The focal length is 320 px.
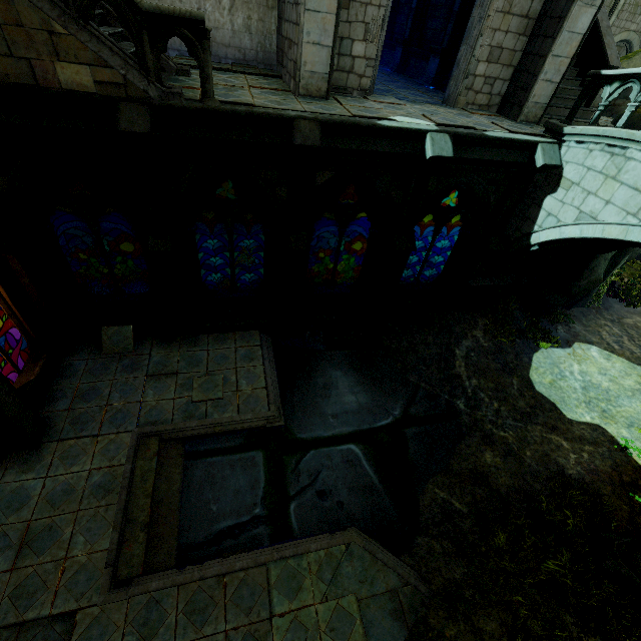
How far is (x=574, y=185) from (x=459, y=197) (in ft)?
8.92

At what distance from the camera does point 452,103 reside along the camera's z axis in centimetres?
981

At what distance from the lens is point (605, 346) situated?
1209cm

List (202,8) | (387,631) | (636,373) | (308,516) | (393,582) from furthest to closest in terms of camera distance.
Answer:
1. (636,373)
2. (202,8)
3. (308,516)
4. (393,582)
5. (387,631)

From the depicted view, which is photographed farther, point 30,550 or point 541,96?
point 541,96

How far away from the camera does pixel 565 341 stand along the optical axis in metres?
12.1

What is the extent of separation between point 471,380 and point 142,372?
982cm

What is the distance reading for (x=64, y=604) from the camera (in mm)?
5461

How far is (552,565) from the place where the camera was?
6.52 metres

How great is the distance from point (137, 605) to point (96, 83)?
9116mm

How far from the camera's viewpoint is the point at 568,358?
1146 cm

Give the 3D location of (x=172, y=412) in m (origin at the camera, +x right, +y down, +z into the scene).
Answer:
(-3.77, 2.34, 8.19)

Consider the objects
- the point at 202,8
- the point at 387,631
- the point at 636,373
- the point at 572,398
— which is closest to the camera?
the point at 387,631

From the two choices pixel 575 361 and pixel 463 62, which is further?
pixel 575 361

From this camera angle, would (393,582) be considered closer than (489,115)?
Yes

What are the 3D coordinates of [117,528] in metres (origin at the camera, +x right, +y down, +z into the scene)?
(-3.97, 4.07, 6.27)

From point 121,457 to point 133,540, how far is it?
1.76 metres

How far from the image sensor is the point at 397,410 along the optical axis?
372 inches

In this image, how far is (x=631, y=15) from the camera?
74.2 feet

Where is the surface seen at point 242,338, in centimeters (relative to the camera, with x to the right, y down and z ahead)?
(-248, 56, 1024)

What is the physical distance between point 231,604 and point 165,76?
1087 centimetres

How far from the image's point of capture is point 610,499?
7746mm

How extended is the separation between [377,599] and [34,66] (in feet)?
36.3
